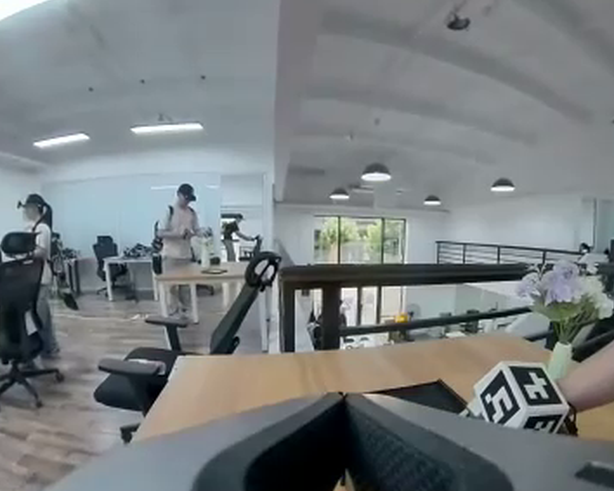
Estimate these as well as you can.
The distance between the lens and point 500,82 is 3.02 m.
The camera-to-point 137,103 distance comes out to 4.18 m.
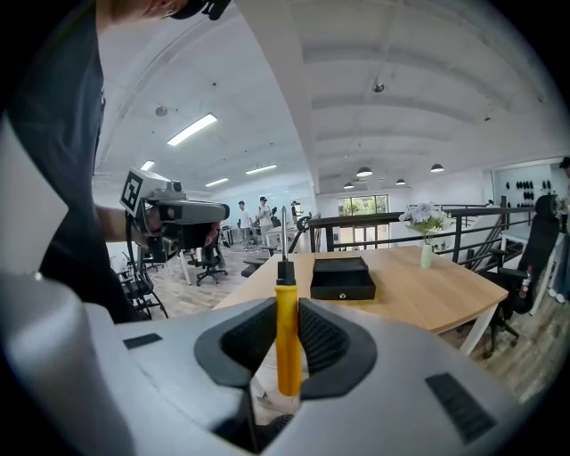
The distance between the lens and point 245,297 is 0.54 m.
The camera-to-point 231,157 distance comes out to 4.55 m.
